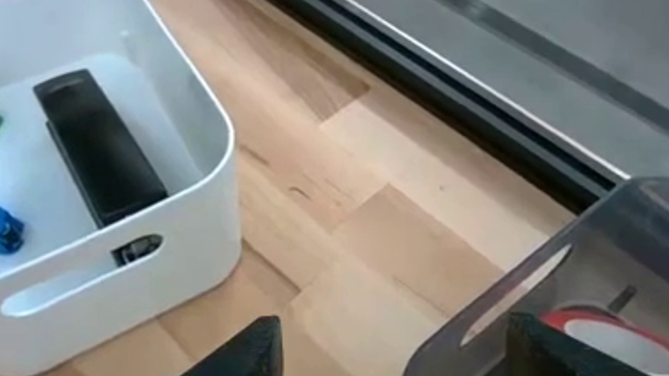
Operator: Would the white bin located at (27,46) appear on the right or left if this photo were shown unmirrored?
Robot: Left.
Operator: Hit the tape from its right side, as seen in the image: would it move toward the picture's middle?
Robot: Yes.
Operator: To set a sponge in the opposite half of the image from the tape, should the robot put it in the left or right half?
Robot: Left.
